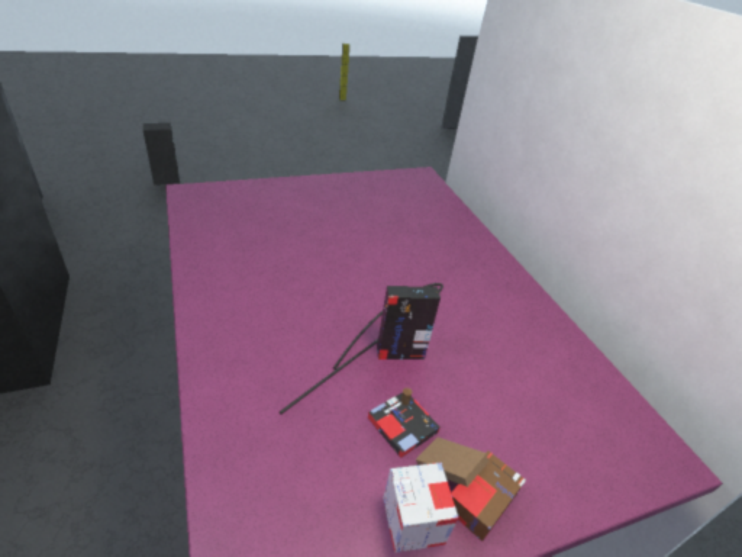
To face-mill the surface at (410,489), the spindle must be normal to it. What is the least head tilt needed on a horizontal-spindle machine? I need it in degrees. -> 90°
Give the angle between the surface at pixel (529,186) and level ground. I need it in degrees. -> 90°
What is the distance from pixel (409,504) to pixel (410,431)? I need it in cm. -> 15.9 cm
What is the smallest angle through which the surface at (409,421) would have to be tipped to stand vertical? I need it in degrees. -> 90°
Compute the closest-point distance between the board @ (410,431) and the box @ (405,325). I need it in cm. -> 8.1 cm
